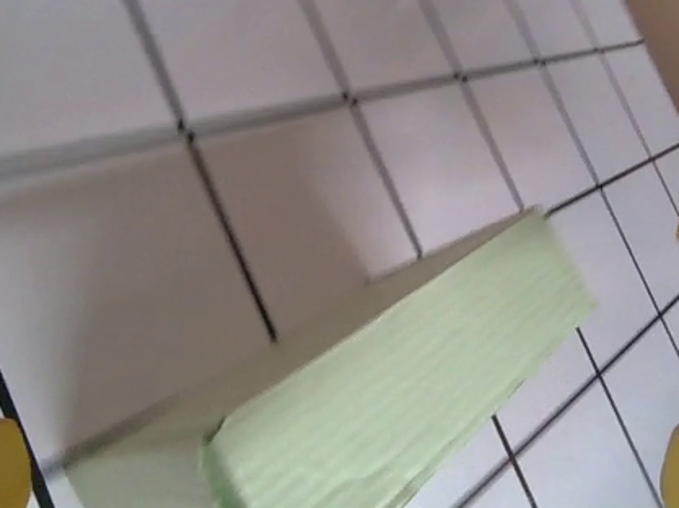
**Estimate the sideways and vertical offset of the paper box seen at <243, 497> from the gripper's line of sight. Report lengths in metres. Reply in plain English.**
Translate 0.021 metres left and 0.037 metres down.

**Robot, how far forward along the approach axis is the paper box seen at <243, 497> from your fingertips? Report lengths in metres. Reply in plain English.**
About 0.024 metres along the axis.

